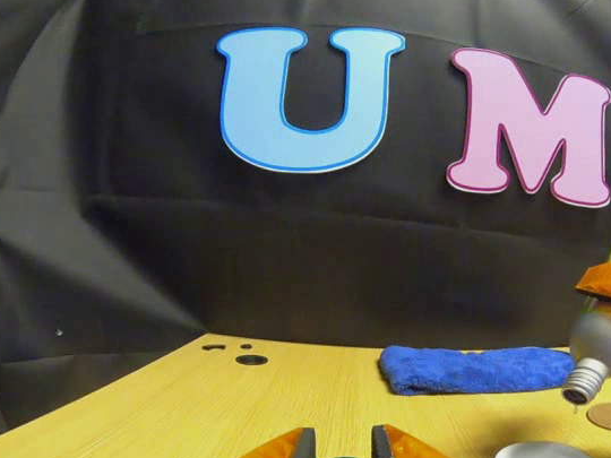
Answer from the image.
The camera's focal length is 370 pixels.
depth at pixel (x=208, y=198): 63.8 cm
pixel (x=310, y=425) camera distance: 34.2 cm
distance from camera to pixel (x=195, y=39): 61.1 cm
pixel (x=499, y=190) camera depth: 58.4 cm
real distance pixel (x=146, y=455) to pixel (x=310, y=425): 18.3 cm
